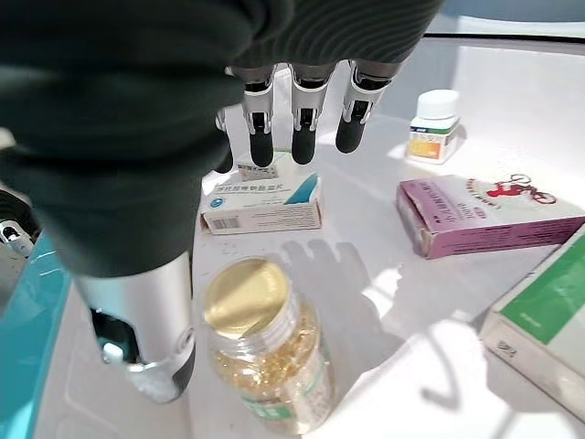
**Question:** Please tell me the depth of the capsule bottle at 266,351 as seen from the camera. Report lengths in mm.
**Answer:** Close to 115 millimetres.

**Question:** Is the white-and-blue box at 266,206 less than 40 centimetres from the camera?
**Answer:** Yes.

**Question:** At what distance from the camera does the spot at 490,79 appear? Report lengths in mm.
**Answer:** 293 millimetres.

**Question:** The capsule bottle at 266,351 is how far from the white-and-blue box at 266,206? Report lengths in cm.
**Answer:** Looks like 17.5 centimetres.

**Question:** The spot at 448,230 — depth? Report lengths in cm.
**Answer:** Somewhere near 21.3 centimetres.

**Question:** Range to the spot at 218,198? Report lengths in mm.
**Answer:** Maybe 299 millimetres.

